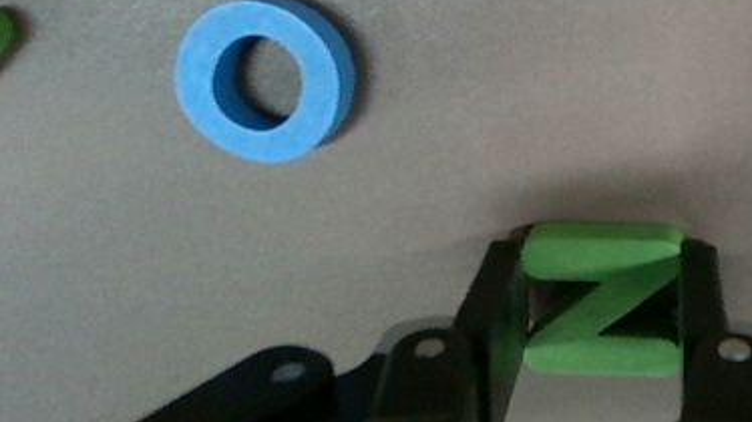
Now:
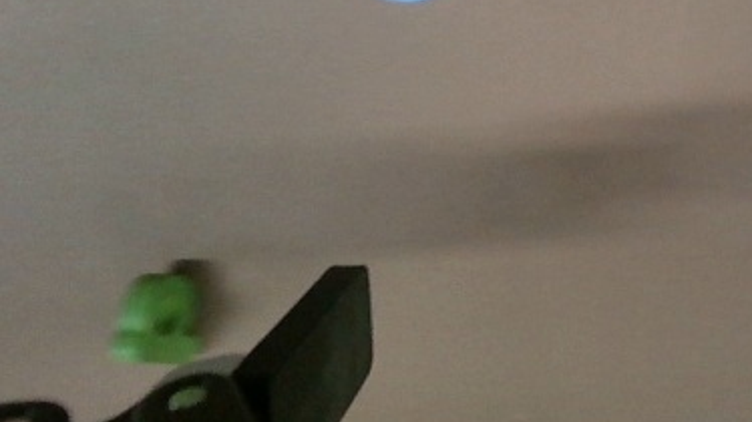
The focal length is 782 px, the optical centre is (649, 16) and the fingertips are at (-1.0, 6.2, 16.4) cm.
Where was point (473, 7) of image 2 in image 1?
[369, 153]
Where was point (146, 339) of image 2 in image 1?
out of view
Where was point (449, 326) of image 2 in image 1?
out of view
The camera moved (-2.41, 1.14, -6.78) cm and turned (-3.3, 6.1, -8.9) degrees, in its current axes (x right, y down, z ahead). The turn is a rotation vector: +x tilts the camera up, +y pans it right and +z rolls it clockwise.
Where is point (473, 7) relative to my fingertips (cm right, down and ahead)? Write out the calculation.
In image 1: (369, 153)
Lens distortion: small
Without the rotation = (369, 153) rotated by (3.3, -6.1, 8.9) degrees = (258, 59)
Disparity in x = 258 - 473 = -215 px
Pixels from centre = 258 - 649 = -391 px
Depth = (focal length * move right - pixels from centre * move ahead) / disparity = (782 * (-2.41) - (-391) * (-6.78)) / (-215) = (-1884.62 - 2650.98) / (-215) = -4535.6 / (-215) = 21.1 cm
Right of the camera = (x - centre x) * depth / focal length = (473 - 649) * 21.1 / 782 = -4.7 cm
Down from the camera = (y - centre y) * depth / focal length = (7 - 16) * 21.1 / 782 = -0.2 cm
From the fingertips = (right, down, depth) - fingertips = (-4.7, -0.2, 21.1) - (-1.0, 6.2, 16.4) = (-3.7, -6.4, 4.7) cm
Between the fingers? no
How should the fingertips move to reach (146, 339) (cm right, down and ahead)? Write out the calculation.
In image 1: out of view, so can't triangulate
Depth by eye ~ 21.7 cm
Right of the camera ~ -14.1 cm
Down from the camera ~ 9.1 cm
From the fingertips = (right, down, depth) - fingertips = (-14.1, 9.1, 21.7) - (-1.0, 6.2, 16.4) = (-13.1, 2.9, 5.3) cm
Between the fingers? no
